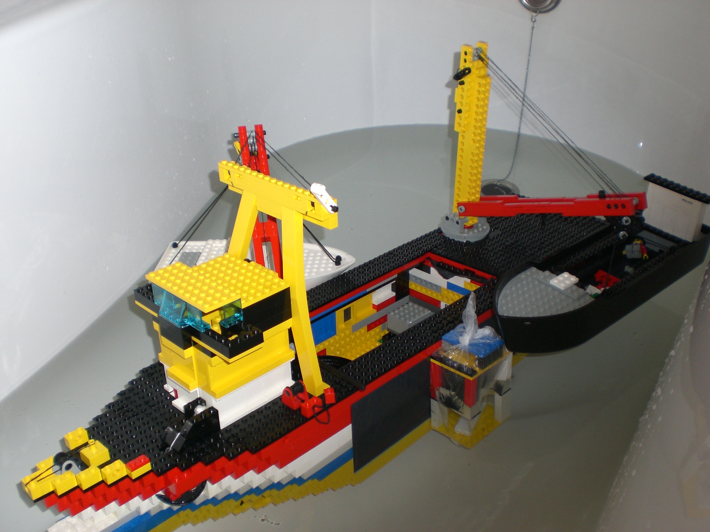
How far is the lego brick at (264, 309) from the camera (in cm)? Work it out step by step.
Opposite edges: (244, 323), (290, 302)
Actual size ≈ 4.0 cm
Apparent size = √((290 − 244)² + (323 − 302)²) = 51 px
Focal length ≈ 780 px
Distance from the camera = focal length × actual size ÷ apparent size = 780 × 4.0 ÷ 51 = 61.2 cm
